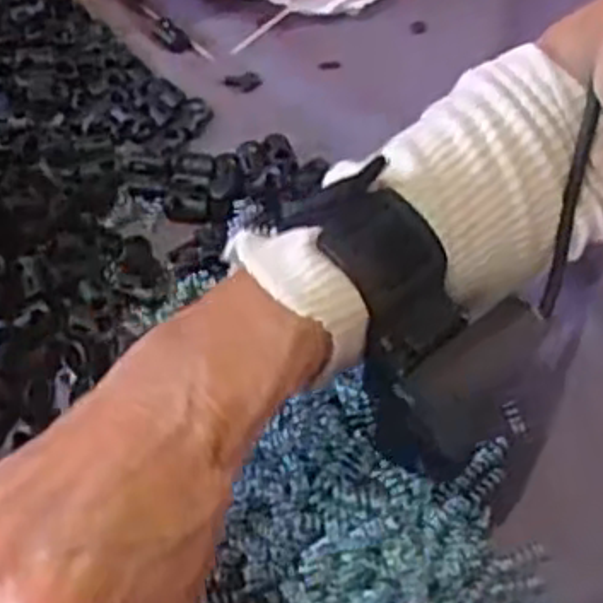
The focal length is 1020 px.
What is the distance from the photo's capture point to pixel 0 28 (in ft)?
1.667

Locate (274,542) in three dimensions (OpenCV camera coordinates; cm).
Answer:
(-1.1, 8.4, 37.5)

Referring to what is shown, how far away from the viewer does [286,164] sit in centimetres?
47.1

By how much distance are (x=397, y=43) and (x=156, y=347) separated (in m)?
0.277

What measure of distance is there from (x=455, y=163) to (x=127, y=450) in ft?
0.503

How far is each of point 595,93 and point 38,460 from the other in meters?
0.228

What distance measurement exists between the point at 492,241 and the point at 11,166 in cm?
22.3

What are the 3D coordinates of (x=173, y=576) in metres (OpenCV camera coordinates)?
(-0.035, 0.074, 0.286)

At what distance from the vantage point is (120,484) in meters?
0.284

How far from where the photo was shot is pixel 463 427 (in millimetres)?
344

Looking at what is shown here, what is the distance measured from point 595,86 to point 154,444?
20.1 centimetres

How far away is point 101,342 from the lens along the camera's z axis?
0.398 metres

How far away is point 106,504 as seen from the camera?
28.0 cm

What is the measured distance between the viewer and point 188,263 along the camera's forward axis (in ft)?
1.455

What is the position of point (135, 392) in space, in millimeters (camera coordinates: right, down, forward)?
(-50, 27, 307)

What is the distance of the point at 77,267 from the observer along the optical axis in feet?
1.372

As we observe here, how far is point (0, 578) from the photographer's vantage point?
268 mm

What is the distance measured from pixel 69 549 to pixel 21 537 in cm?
1.4
